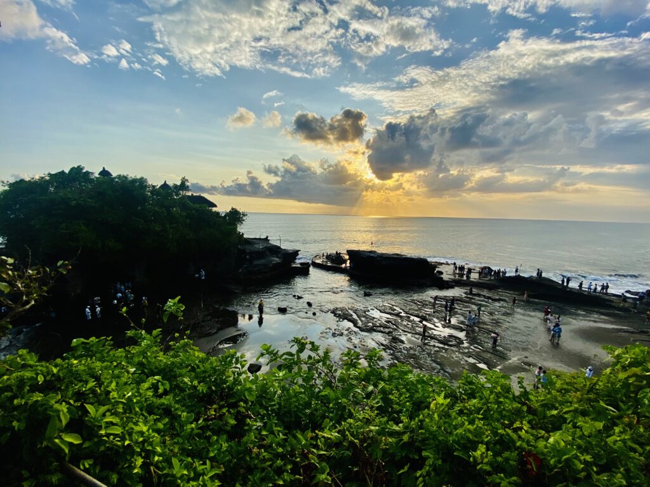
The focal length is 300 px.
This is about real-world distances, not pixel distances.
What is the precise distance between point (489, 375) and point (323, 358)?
2.89 meters

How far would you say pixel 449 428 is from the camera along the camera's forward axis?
3.80 m

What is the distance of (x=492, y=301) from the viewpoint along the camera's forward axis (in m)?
36.3

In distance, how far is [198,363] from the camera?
17.4ft

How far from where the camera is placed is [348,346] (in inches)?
869

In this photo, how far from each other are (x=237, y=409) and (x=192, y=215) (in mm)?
35872

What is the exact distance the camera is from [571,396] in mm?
4586

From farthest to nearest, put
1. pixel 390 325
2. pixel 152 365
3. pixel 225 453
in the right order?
1. pixel 390 325
2. pixel 152 365
3. pixel 225 453

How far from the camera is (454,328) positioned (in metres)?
26.5

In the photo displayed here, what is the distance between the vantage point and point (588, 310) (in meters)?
34.3

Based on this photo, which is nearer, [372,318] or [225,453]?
[225,453]

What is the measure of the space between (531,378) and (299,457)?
67.5 feet

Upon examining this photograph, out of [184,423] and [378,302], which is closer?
[184,423]

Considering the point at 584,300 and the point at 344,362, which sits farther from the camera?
the point at 584,300

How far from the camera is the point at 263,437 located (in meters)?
4.25

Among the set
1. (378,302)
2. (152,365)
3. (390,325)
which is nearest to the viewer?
(152,365)

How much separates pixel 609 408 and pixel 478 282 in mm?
45918

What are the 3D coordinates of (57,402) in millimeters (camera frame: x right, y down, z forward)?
(-2864, 1709, 3230)

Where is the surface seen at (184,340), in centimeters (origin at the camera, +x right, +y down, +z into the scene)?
(-277, 192, 595)

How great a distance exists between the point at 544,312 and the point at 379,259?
21933 mm

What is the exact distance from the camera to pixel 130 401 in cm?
366

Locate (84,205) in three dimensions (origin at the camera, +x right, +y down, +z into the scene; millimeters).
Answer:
(-21137, -3323, 26547)

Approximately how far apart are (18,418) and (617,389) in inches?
285
